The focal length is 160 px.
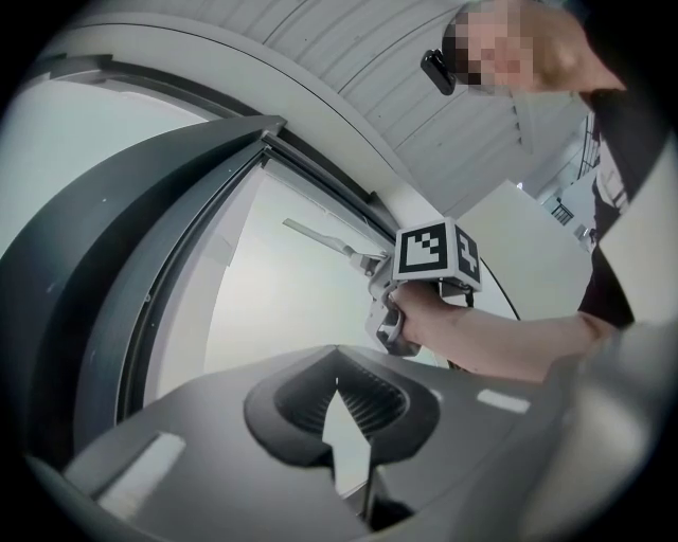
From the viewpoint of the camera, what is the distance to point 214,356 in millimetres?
132

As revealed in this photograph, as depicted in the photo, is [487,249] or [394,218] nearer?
[487,249]

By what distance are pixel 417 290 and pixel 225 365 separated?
22.2 cm

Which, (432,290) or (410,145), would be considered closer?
(432,290)

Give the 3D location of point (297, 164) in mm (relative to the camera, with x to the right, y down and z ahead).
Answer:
(-128, -319, 414)

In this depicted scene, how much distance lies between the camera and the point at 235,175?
20.9 cm

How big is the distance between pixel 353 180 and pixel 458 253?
49.12 inches

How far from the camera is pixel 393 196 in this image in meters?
1.102

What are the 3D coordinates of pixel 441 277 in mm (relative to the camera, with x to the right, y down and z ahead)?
(85, 5, 123)

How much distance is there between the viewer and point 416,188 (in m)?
1.378

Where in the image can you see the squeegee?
(319, 236)

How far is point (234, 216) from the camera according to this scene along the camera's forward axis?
250 mm

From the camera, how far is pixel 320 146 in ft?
3.049

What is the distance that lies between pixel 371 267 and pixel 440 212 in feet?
7.252

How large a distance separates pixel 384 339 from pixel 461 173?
2218mm

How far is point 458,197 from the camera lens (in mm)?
1683

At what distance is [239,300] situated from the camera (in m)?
0.189

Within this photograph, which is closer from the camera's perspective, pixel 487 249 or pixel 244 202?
pixel 244 202
